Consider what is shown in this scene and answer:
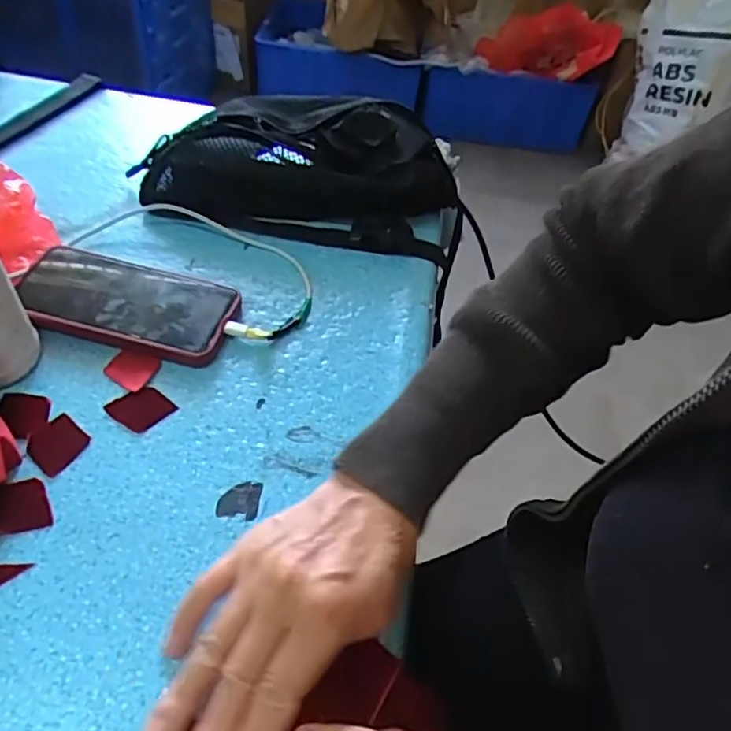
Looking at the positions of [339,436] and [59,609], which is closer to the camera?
[59,609]

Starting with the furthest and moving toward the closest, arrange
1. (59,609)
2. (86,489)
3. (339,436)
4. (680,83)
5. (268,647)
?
(680,83) → (339,436) → (86,489) → (59,609) → (268,647)

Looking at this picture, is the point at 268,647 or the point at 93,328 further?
the point at 93,328

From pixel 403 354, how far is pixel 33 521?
26.7 centimetres

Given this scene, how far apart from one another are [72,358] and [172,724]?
25.9 centimetres

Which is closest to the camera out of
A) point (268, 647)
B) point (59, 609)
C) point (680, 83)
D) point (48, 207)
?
point (268, 647)

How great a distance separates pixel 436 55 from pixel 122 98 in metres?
1.466

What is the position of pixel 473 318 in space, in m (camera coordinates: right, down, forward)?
(0.066, -0.029, 0.376)

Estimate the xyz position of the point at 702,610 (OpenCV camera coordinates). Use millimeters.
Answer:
(117, 85, 212)

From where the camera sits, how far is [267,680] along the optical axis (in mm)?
284

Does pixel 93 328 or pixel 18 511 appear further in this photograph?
pixel 93 328

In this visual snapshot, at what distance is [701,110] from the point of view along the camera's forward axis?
1710 mm

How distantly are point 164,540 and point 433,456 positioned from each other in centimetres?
16.5

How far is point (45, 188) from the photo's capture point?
1.808 feet

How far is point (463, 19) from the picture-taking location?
208.4 cm

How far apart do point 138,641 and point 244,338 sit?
216 millimetres

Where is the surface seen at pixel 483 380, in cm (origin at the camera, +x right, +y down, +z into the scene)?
(6.8, 0.9, 35.2)

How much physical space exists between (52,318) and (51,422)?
0.270 ft

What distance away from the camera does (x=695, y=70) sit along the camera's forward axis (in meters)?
1.685

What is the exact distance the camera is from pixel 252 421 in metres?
0.416

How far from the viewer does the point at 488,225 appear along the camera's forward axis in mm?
1812

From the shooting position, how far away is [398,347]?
468 millimetres

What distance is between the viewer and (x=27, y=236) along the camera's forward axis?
1.619 feet
